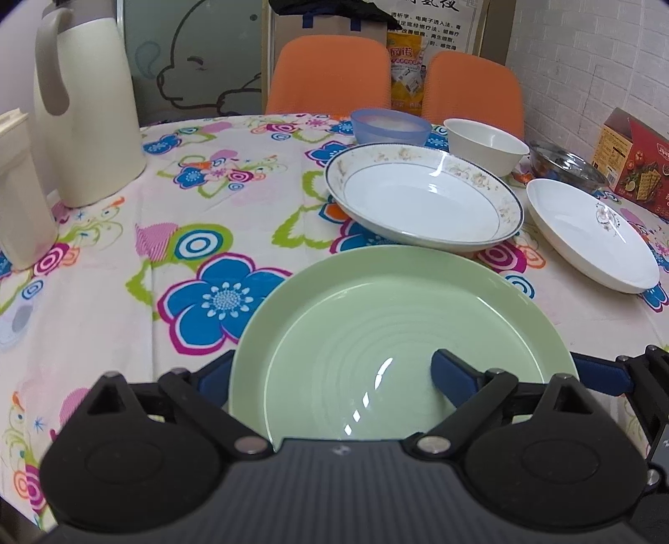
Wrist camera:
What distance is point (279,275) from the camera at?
0.201 m.
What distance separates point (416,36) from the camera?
1.006 m.
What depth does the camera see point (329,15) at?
0.831 m.
